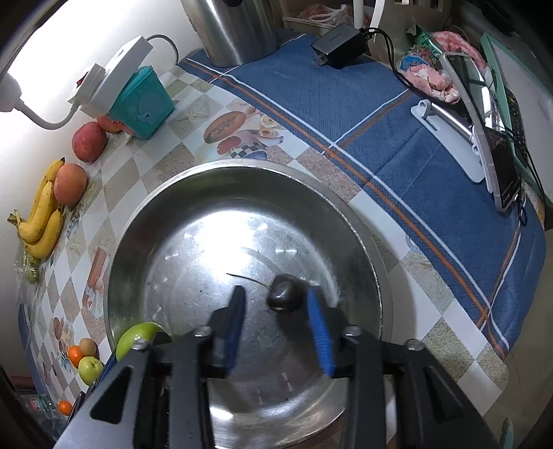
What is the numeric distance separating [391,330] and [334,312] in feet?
0.15

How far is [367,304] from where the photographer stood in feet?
0.40

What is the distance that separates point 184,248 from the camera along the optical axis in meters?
0.18

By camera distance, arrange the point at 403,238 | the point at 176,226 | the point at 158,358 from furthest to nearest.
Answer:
the point at 176,226
the point at 403,238
the point at 158,358

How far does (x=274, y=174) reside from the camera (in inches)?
5.74

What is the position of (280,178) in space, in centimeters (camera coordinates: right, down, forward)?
(0.4, -4.2, 14.6)

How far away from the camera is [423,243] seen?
0.466 ft

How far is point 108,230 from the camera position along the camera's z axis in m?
0.21

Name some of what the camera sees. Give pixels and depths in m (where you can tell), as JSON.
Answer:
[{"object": "dark cherry", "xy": [285, 297], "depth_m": 0.134}, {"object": "green fruit", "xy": [137, 337]}]

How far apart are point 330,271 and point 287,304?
0.134ft

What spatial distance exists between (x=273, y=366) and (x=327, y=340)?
0.09 metres

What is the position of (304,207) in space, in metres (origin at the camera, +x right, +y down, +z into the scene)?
(0.021, -0.022, 0.150)

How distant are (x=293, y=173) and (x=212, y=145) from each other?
4.54 inches

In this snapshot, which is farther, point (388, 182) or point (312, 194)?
point (388, 182)

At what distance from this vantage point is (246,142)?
0.20 meters

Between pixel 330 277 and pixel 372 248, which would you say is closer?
pixel 372 248

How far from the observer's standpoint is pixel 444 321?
12.2 centimetres

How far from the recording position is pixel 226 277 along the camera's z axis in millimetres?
166
